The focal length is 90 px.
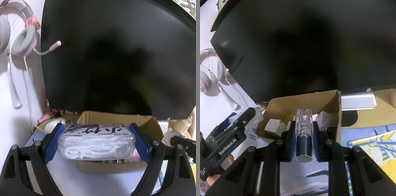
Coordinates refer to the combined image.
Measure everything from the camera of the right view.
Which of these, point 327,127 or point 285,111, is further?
point 285,111

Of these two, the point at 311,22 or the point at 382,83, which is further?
the point at 382,83

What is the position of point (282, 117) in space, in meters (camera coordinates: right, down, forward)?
(-0.063, 0.079, 0.372)

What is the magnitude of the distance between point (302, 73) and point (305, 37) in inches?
3.65

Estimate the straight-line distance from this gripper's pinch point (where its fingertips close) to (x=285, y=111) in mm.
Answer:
248

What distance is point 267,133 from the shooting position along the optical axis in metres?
0.279

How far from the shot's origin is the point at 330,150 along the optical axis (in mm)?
66

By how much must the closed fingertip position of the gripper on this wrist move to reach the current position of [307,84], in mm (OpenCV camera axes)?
(17, -76, 125)

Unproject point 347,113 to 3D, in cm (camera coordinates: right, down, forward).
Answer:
(17.2, 5.3, 28.6)

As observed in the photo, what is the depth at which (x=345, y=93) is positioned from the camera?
0.245 m

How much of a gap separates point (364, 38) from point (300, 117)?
196 millimetres

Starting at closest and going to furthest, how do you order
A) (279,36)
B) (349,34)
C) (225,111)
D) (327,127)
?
(349,34), (279,36), (327,127), (225,111)

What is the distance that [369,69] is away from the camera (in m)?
0.168

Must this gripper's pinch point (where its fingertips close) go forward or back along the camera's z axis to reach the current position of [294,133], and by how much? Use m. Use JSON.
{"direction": "back", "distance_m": 0.028}

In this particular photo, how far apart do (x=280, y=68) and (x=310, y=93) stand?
113 millimetres

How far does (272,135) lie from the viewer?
279 millimetres

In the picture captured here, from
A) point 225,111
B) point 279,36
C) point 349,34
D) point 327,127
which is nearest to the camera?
point 349,34

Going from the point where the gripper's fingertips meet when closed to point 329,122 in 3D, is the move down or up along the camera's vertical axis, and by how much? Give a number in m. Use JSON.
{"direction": "down", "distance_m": 0.026}

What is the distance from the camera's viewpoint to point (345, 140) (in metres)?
0.224

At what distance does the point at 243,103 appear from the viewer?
447 millimetres

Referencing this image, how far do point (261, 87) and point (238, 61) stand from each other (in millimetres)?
122

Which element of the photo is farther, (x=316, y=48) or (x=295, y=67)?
(x=295, y=67)

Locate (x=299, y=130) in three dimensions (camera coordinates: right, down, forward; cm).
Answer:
(0.2, 3.8, 10.5)

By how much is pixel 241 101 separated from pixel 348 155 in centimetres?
51.5

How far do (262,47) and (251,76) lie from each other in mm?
115

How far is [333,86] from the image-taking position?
0.778 feet

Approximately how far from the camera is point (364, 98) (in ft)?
0.776
